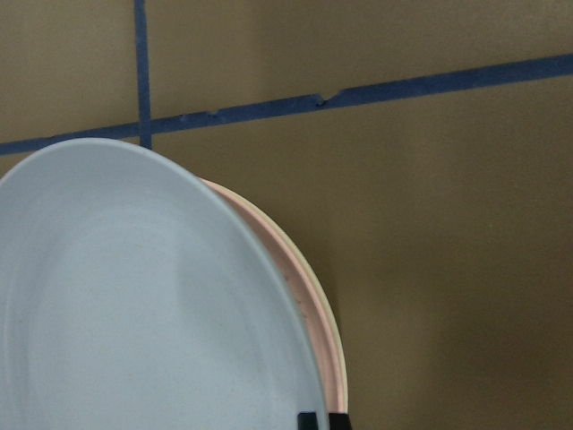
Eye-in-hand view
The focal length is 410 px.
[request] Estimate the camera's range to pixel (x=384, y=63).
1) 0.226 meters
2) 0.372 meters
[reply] 1
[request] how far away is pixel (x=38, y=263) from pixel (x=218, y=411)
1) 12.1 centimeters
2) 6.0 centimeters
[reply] 1
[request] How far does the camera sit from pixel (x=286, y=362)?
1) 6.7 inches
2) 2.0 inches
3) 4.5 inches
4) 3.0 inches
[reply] 1
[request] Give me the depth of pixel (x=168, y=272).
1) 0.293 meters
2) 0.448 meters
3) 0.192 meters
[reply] 3
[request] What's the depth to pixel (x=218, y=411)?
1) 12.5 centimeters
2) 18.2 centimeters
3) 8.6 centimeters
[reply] 2
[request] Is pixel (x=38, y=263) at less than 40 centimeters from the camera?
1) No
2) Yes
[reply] 2
